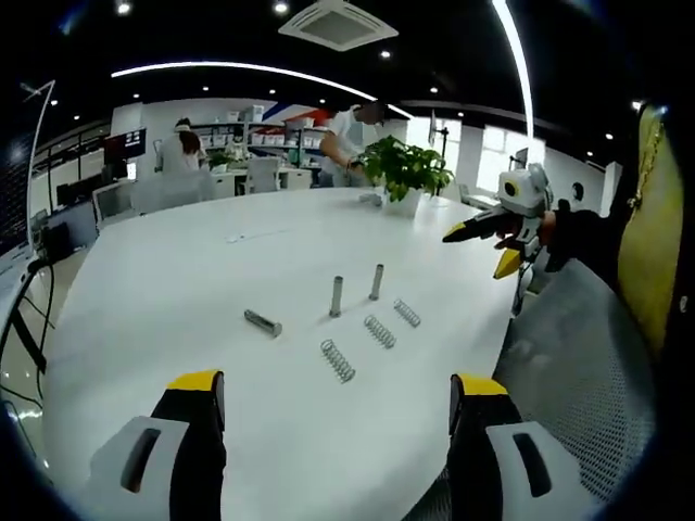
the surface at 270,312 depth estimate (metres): 0.305
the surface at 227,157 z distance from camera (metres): 2.867
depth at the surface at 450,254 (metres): 0.580
